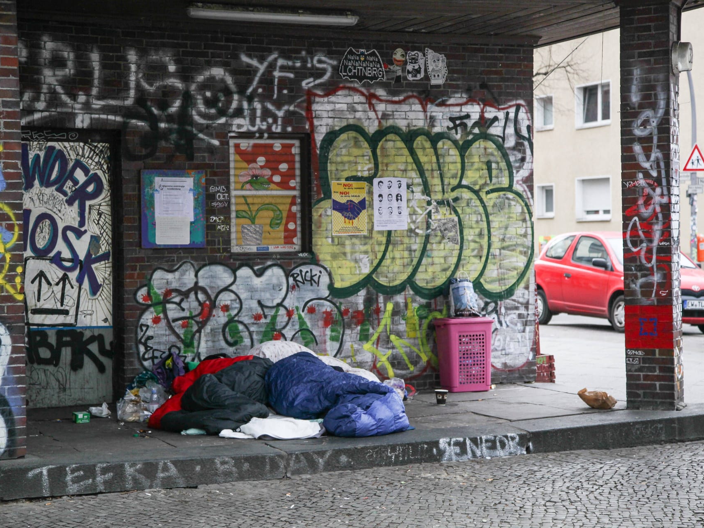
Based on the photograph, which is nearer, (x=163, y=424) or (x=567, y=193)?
(x=163, y=424)

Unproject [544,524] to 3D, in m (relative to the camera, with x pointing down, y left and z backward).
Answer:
(1.56, -1.16, -5.21)

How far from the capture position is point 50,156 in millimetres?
8354

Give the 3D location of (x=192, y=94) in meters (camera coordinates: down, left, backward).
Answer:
(-1.67, 1.57, -8.55)

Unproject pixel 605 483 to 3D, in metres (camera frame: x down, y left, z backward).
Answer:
(1.56, -1.81, -6.20)

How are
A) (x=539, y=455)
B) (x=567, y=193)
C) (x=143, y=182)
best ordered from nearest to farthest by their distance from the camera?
1. (x=539, y=455)
2. (x=143, y=182)
3. (x=567, y=193)

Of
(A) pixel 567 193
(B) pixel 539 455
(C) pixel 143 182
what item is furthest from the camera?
(A) pixel 567 193

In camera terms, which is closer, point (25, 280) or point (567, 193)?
point (25, 280)

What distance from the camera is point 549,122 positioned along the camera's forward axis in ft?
103

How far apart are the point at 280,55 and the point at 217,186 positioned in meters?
1.50

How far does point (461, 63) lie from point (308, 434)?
4.69 metres

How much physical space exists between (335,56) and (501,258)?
2916 mm

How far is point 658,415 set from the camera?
25.4 feet

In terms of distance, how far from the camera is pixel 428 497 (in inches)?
231

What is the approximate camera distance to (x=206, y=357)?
8501 mm

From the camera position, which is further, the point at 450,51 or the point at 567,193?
the point at 567,193

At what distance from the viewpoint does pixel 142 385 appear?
822cm

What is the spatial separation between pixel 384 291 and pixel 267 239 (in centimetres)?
139

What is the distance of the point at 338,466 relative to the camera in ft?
21.8

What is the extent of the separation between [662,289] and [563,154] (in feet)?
77.2

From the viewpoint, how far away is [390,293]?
940cm

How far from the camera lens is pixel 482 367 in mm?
9366

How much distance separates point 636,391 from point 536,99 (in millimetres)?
23674
